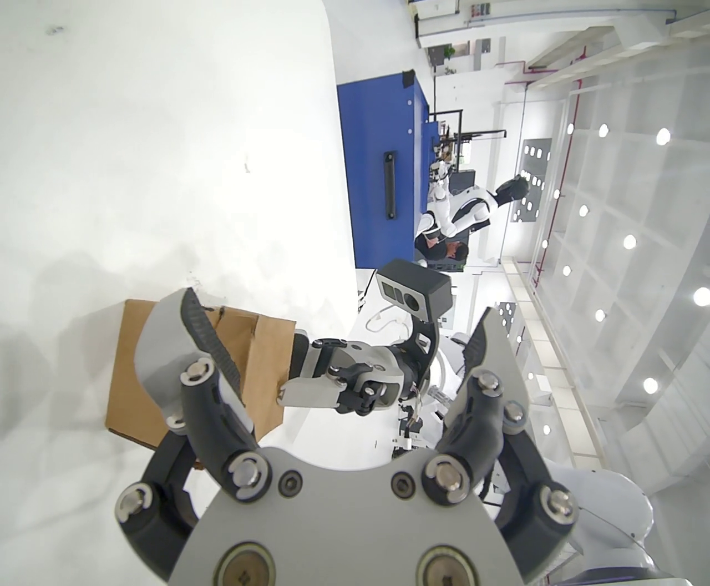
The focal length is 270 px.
point-to-point distance pixel (219,269)–the blue bin at (376,165): 45 cm
depth to the blue bin at (376,165): 56 cm
pixel (533,231) distance from pixel (436,223): 594 cm
pixel (533,231) compared to pixel (219,269), nearer: Pixel (219,269)
pixel (516,77) / pixel (316,450) distance: 817 cm
depth margin pixel (516,77) over pixel (154,435): 533 cm
direct distance pixel (154,435)–pixel (340,306): 42 cm
